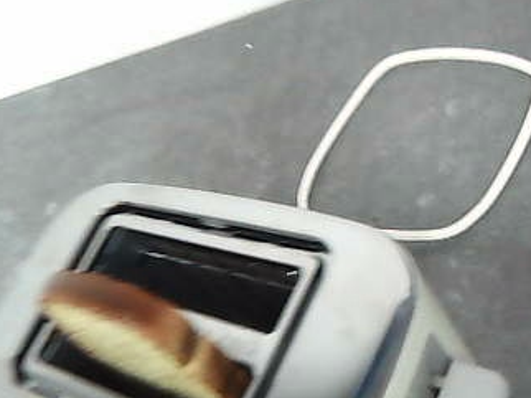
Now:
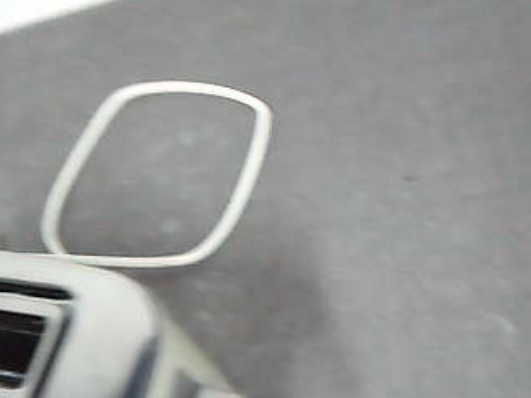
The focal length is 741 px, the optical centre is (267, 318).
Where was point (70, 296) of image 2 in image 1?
[324, 248]
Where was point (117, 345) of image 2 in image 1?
[372, 301]
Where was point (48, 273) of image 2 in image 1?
[304, 224]
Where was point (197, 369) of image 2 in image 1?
[448, 341]
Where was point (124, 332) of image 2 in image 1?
[375, 290]
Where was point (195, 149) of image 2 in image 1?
[460, 119]
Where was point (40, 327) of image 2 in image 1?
[293, 279]
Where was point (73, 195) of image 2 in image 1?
[328, 165]
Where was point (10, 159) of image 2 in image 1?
[272, 128]
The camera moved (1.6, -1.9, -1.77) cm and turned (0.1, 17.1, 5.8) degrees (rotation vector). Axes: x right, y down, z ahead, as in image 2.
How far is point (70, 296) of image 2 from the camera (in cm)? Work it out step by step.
In image 1: (324, 248)
Lens distortion: small
With the camera's turn undone = (324, 248) rotated by (-0.1, -17.1, -5.8) degrees = (93, 254)
Shift in y = 254 − 296 = -42 px
Pixels from centre = 254 − 318 = -64 px
Depth = (focal length × move down − pixels from centre × move ahead) / shift = (741 × (-1.9) − (-64) × (-1.77)) / (-42) = (-1407.9 − 113.28) / (-42) = -1521.18 / (-42) = 36.2 cm
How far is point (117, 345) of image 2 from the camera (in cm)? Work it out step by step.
In image 1: (372, 301)
Lens distortion: small
With the camera's turn undone = (372, 301) rotated by (-0.1, -17.1, -5.8) degrees = (147, 303)
Shift in y = 303 − 345 = -42 px
Pixels from centre = 303 − 318 = -15 px
Depth = (focal length × move down − pixels from centre × move ahead) / shift = (741 × (-1.9) − (-15) × (-1.77)) / (-42) = (-1407.9 − 26.55) / (-42) = -1434.45 / (-42) = 34.2 cm
